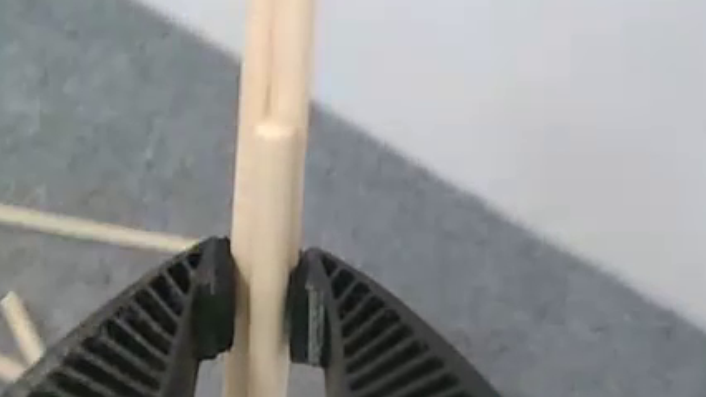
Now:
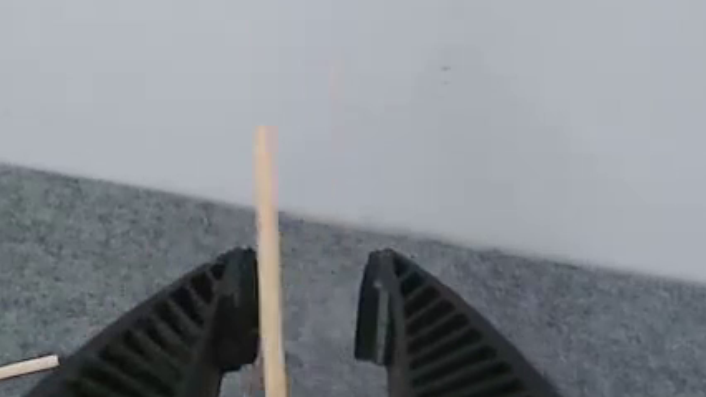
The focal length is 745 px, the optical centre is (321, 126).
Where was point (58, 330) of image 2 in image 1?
hidden
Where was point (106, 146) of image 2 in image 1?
[348, 96]
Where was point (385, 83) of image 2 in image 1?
[640, 127]
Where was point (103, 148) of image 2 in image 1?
[344, 96]
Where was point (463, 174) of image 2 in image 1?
[674, 237]
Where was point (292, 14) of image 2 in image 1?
[581, 36]
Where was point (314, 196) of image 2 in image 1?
[516, 205]
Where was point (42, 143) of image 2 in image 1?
hidden
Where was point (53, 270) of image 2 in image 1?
hidden
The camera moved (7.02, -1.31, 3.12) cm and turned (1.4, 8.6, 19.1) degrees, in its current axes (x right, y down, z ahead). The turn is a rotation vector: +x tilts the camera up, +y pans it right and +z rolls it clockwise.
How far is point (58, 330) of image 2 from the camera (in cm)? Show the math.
Match in image 1: hidden, so can't triangulate
Depth ≈ 38.8 cm
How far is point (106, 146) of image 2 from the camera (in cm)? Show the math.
Match in image 1: (348, 96)
Lens distortion: small
Corrected for the turn = (348, 96) rotated by (-1.4, -8.6, -19.1) degrees = (229, 125)
Disparity in x = 229 - 106 = 123 px
Pixels from centre = 229 - 321 = -92 px
Depth = (focal length · move right - pixels from centre · move ahead) / disparity = (745 · 7.02 - (-92) · 3.12) / 123 = (5229.9 - (-287.04)) / 123 = 5516.94 / 123 = 44.9 cm
